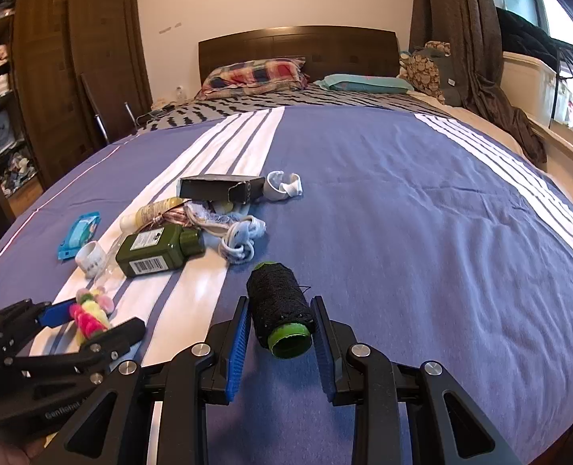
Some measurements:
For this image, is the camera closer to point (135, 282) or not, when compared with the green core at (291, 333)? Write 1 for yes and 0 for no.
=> 0
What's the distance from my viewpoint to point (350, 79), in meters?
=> approximately 1.196 m
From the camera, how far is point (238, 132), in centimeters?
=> approximately 55.4 cm
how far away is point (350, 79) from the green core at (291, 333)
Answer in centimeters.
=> approximately 149.0 cm
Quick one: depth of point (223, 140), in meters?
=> approximately 0.513 m
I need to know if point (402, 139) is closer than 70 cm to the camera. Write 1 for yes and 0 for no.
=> 1
